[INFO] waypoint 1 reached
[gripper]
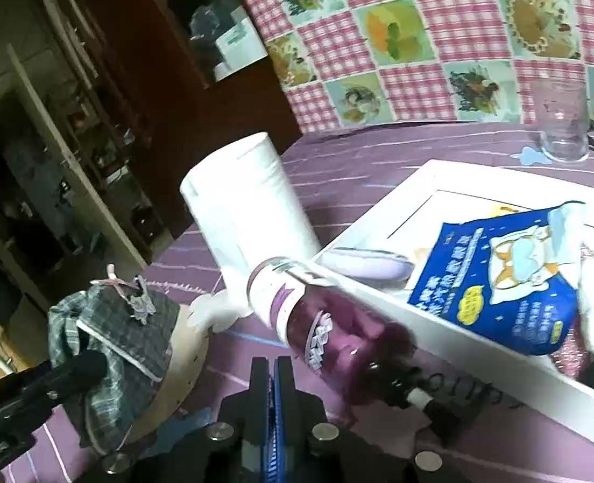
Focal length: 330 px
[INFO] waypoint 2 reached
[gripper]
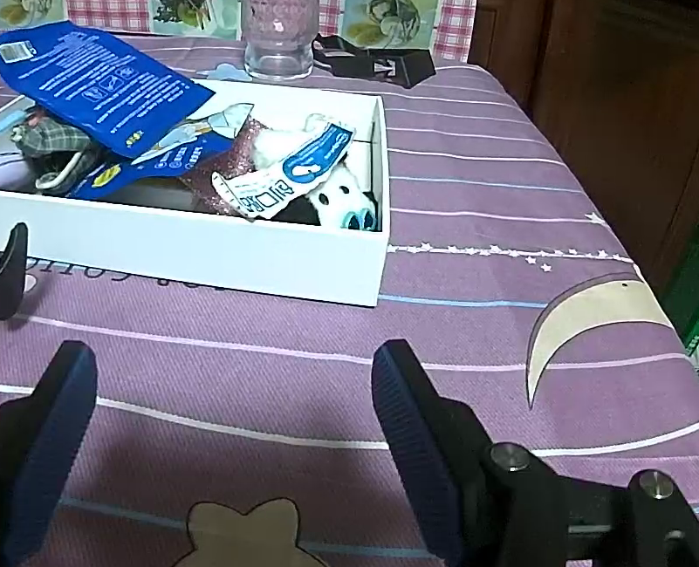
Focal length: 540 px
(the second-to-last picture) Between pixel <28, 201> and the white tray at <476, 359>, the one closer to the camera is the white tray at <476, 359>.
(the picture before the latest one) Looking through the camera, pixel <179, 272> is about 45.4cm away.
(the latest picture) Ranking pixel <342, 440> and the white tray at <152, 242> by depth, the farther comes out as the white tray at <152, 242>.
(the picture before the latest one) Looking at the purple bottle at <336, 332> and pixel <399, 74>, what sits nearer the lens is the purple bottle at <336, 332>.
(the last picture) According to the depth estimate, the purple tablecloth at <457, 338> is 24.7cm from the camera.
